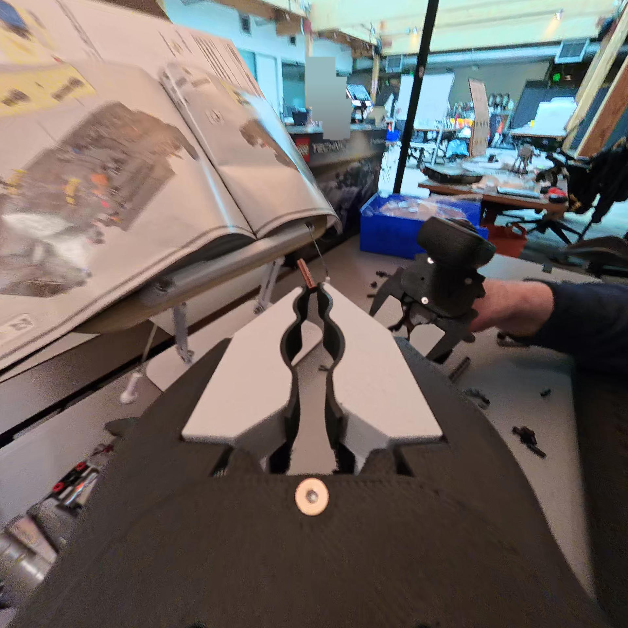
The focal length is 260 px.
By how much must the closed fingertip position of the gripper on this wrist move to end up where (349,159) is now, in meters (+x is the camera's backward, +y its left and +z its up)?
(-0.461, -0.083, 0.344)

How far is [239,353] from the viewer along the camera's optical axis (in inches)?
3.45

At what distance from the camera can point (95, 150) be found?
20.0 cm

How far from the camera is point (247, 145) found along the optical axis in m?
0.29

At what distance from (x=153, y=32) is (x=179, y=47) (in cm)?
2.6

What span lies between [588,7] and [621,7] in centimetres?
43.1

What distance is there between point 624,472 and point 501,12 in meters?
7.39

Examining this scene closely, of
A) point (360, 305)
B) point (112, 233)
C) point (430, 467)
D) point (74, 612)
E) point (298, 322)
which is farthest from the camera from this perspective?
point (360, 305)

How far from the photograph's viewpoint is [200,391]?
0.07 meters

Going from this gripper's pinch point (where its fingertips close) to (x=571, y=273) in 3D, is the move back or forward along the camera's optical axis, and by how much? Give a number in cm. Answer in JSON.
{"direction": "forward", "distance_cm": 46.5}

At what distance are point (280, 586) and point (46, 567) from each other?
23.0cm

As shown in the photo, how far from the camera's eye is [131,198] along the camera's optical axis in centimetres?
19.7

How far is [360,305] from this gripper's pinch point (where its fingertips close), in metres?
0.36

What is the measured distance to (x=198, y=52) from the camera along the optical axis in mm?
330

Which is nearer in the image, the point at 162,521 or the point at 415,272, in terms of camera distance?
the point at 162,521

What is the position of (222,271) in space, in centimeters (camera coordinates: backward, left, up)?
(-25.1, 8.7, 4.0)

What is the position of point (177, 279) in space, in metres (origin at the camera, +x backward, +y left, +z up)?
(-0.216, 0.112, 0.028)

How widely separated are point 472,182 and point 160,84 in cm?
184.8

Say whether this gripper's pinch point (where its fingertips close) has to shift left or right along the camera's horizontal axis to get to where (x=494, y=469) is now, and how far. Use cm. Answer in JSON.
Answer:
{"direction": "right", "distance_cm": 3.9}

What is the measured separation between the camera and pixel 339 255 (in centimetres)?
67.7

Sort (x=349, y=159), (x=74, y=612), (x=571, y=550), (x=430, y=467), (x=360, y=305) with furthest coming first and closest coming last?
(x=349, y=159) > (x=360, y=305) > (x=571, y=550) > (x=430, y=467) > (x=74, y=612)

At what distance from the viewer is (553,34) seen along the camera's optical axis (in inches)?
183.01

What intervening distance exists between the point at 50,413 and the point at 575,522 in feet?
1.87

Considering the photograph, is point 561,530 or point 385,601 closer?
point 385,601

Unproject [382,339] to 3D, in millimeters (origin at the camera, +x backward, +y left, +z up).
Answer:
(-94, -24, -9)

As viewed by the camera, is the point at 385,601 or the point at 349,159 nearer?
the point at 385,601

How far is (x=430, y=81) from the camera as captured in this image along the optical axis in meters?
4.45
